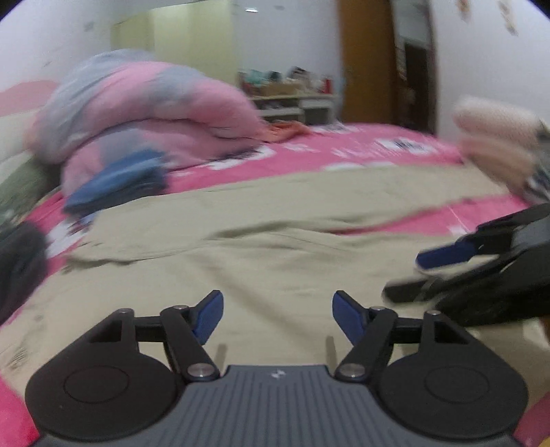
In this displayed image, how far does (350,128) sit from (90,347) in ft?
4.219

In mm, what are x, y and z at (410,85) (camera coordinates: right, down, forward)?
(1768, -1976, 2645)

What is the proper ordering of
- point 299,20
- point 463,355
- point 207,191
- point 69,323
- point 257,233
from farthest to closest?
point 299,20, point 207,191, point 257,233, point 69,323, point 463,355

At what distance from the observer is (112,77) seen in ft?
1.900

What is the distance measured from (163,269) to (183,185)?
0.357 m

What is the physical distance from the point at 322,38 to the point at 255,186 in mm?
2513

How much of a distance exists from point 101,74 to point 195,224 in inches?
28.86

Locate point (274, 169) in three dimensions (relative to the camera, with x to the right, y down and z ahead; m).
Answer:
(-0.006, -0.157, 0.604)

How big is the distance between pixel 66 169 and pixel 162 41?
1725 mm

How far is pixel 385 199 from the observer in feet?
1.350

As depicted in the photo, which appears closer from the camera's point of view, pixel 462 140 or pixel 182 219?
pixel 182 219

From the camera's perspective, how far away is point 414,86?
8.681ft

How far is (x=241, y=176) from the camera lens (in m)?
0.585

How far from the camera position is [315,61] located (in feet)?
7.066

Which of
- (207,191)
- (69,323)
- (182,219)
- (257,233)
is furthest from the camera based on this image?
(207,191)

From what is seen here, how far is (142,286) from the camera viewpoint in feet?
0.796

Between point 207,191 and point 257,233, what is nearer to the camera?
point 257,233

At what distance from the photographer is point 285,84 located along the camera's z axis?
79.35 inches

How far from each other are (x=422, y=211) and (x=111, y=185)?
61.4 cm

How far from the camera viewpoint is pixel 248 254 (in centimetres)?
27.5

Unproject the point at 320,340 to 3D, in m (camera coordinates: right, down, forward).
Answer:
(0.034, 0.081, 0.186)

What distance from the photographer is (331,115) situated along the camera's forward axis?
221.4 centimetres
